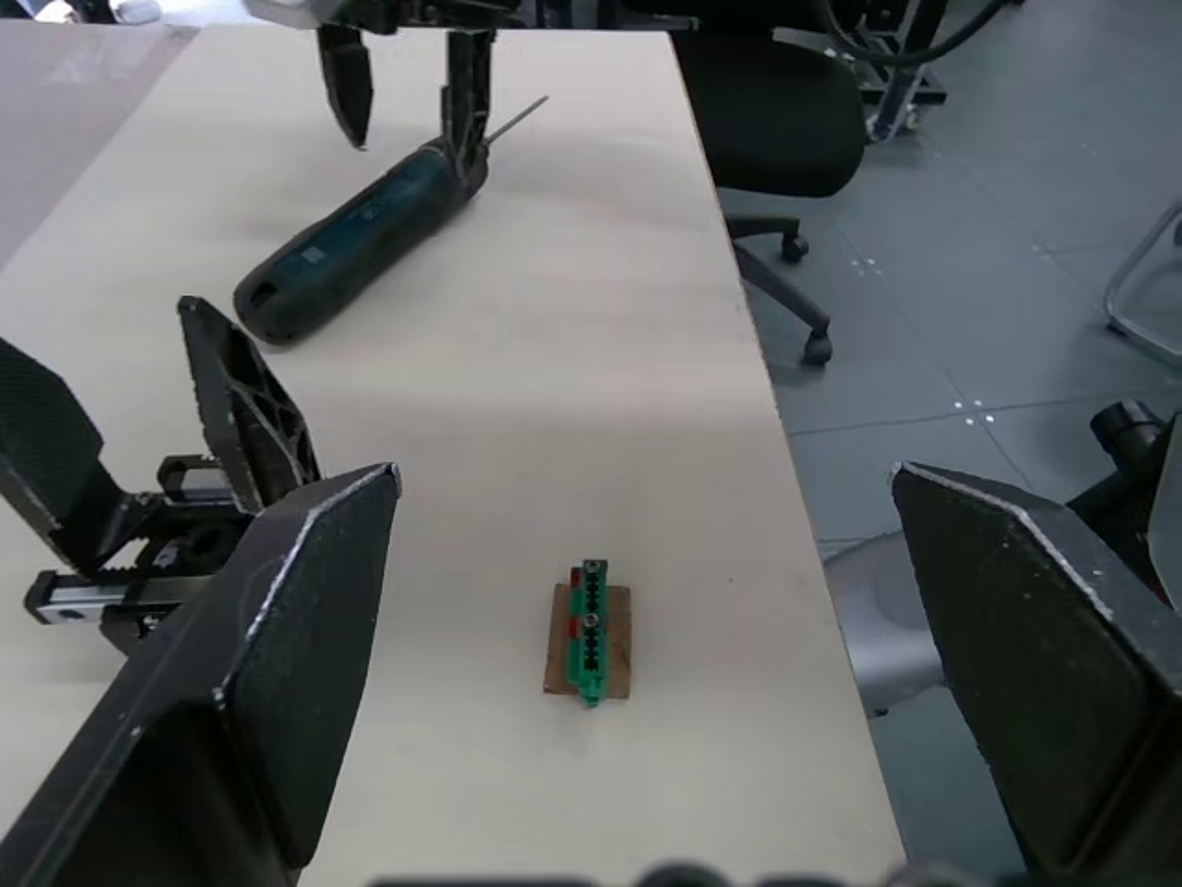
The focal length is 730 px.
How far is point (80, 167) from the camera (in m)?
0.438
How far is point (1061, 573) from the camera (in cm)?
6.6
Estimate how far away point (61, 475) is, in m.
0.170
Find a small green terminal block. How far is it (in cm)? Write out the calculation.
Position in the image: (588, 581)
Opposite edges: (587, 560), (587, 706)
Size in the image = 706 − 560 = 146 px
Physical size ≈ 4.7 cm
Distance = focal length × physical size ÷ size in the image = 730 × 4.7 ÷ 146 = 23.5 cm
